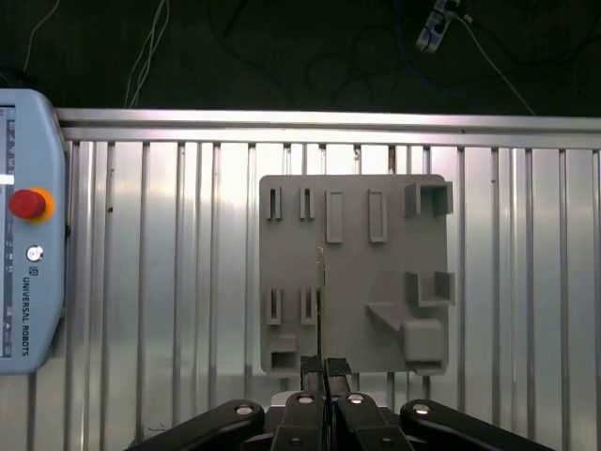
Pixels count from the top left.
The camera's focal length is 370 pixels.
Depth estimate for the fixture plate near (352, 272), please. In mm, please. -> 409 millimeters.
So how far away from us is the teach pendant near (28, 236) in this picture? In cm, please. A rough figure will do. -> 38 centimeters.
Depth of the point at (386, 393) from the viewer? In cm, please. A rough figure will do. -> 41 centimeters.
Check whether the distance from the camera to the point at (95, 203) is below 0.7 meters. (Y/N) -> Y.
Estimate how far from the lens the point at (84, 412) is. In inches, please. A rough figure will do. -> 16 inches.
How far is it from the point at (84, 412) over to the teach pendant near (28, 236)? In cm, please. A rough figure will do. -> 20 centimeters.
